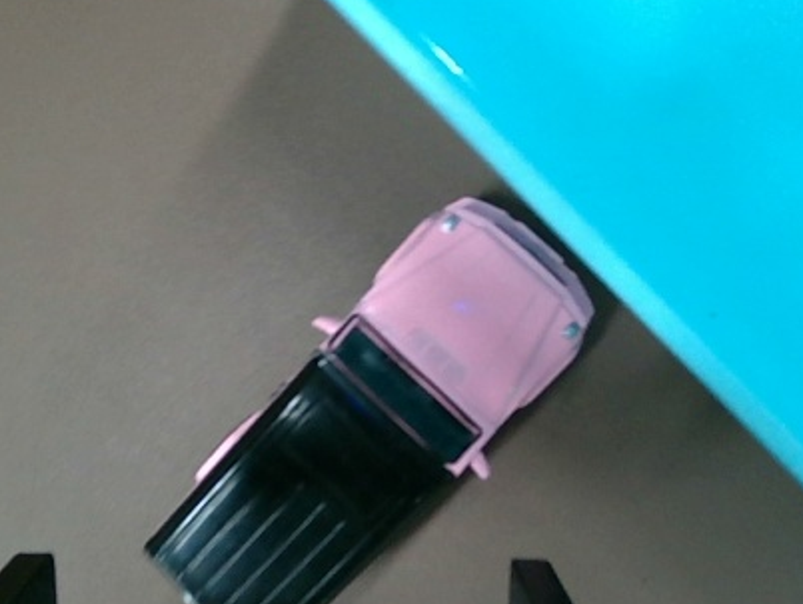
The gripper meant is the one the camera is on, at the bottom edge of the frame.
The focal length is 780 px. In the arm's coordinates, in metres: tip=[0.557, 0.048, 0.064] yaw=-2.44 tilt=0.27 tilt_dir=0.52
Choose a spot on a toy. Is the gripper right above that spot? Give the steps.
Toy: pixel (388, 423)
Spot straight below the gripper: (320, 533)
Gap right in the image ≈ 0.017 m
Gap up in the image ≈ 0.028 m
Image right, in the arm's axes = (cos(yaw), sin(yaw)) = (cos(-2.44), sin(-2.44)) = (-0.764, -0.645)
Image up, in the arm's axes = (-sin(yaw), cos(yaw)) = (0.645, -0.764)
Move = gap right × image right + gap up × image up = 0.017 × (-0.764, -0.645) + 0.028 × (0.645, -0.764) = (0.005, -0.032) m
Goal = tip + move = (0.557, 0.048) + (0.005, -0.032) = (0.562, 0.016) m
Length of the move = √(0.005² + (-0.032)²) = 0.032 m
Lined up (within 0.02 m)? 0.032 ≥ 0.02, so no
